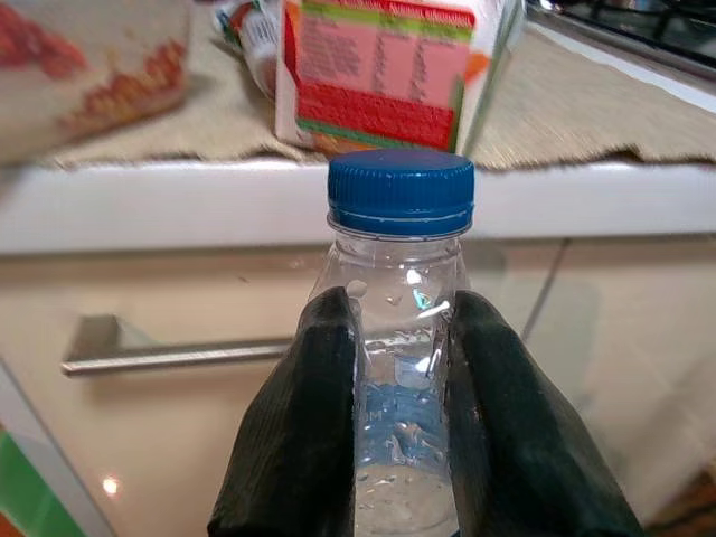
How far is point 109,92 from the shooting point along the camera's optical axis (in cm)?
15.3

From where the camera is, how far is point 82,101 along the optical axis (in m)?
0.147

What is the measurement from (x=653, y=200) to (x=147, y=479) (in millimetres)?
339

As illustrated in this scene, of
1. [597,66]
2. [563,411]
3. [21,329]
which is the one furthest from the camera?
[597,66]

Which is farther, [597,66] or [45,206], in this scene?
[597,66]

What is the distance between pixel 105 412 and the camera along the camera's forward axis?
0.801 ft

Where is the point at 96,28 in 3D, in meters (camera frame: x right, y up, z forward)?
(-0.083, 0.075, 0.142)

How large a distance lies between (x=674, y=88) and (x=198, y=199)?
12.30 inches

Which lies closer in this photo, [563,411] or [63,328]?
[563,411]

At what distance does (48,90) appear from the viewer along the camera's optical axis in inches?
5.42

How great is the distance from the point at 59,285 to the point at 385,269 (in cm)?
15.8

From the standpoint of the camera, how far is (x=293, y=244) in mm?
185

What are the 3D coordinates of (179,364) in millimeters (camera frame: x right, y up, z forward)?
(-84, -44, 210)

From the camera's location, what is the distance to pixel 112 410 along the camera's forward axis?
0.799ft

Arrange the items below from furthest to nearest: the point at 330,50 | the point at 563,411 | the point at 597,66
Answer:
the point at 597,66 → the point at 330,50 → the point at 563,411

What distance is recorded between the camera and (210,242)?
173 mm

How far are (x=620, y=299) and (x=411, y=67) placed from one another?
0.688 ft

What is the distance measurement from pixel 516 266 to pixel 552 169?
0.059 metres

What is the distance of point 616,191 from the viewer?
200mm

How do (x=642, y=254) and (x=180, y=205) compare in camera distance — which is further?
(x=642, y=254)

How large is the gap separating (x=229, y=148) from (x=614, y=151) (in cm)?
16.7

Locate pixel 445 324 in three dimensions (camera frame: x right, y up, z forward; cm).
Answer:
(1.7, -1.1, 9.2)

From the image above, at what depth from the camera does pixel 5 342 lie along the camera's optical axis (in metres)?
0.199
